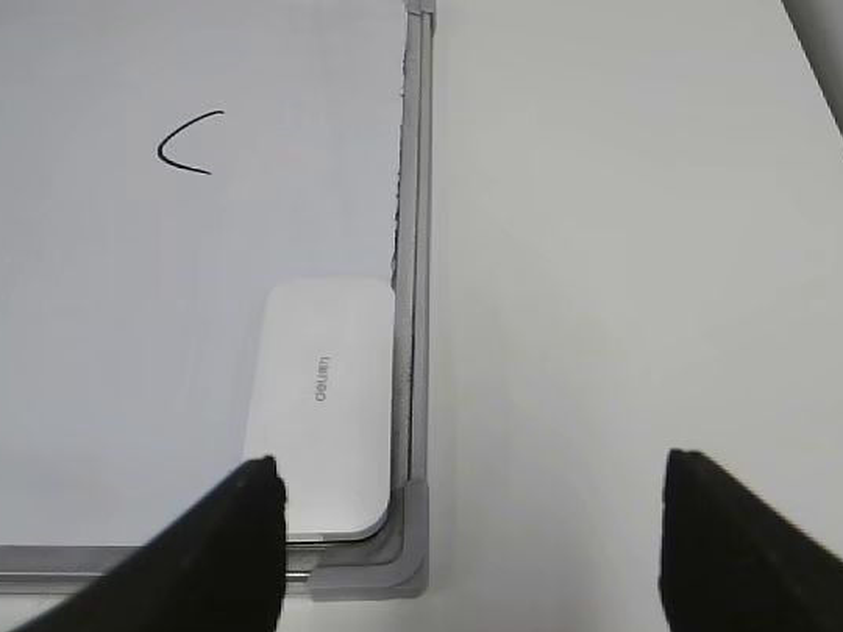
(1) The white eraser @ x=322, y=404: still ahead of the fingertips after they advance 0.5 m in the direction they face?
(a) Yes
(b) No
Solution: (b) No
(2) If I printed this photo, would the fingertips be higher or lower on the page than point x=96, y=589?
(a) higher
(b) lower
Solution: (a) higher
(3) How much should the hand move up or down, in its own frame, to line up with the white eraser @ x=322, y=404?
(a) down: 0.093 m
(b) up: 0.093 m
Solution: (a) down: 0.093 m
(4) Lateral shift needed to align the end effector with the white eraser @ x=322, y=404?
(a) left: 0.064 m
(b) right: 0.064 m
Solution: (a) left: 0.064 m
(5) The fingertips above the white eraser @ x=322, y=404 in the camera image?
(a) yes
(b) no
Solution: (b) no
